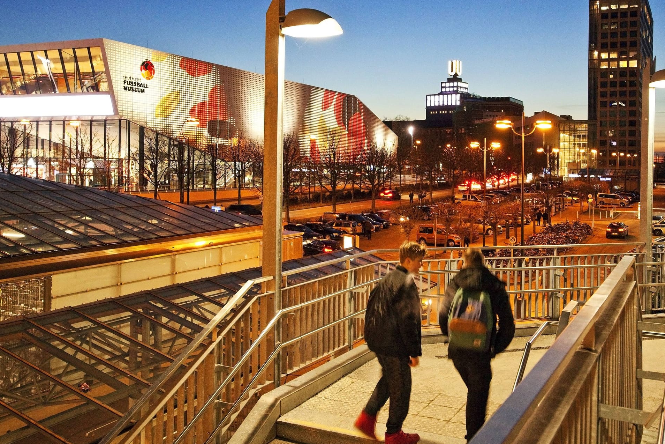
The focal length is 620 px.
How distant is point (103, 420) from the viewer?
8316mm

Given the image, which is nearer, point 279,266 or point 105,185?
point 279,266

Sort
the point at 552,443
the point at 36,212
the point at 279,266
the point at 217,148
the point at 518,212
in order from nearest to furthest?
1. the point at 552,443
2. the point at 279,266
3. the point at 36,212
4. the point at 518,212
5. the point at 217,148

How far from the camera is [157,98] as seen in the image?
220ft

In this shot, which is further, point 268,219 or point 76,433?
point 76,433

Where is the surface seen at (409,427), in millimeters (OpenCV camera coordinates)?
(679, 1810, 5482)

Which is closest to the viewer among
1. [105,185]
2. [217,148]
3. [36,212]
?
[36,212]

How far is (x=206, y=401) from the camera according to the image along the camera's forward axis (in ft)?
18.1

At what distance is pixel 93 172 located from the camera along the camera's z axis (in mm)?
58687

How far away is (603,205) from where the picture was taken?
7520 centimetres

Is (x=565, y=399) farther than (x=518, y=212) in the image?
No

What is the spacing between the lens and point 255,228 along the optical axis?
22.8 meters

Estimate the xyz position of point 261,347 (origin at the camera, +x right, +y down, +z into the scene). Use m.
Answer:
(-0.72, 1.28, 6.37)

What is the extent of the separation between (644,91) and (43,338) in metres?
11.2

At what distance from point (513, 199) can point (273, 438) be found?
61425mm

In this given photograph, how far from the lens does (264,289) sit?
262 inches

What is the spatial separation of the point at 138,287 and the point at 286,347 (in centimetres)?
1190

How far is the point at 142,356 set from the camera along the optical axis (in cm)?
924

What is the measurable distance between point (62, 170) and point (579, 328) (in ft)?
201

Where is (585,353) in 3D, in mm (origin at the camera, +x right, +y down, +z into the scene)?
(1122, 584, 2763)

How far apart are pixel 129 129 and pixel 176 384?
203 feet

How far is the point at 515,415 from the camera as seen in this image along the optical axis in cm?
175

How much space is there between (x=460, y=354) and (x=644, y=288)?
730 cm
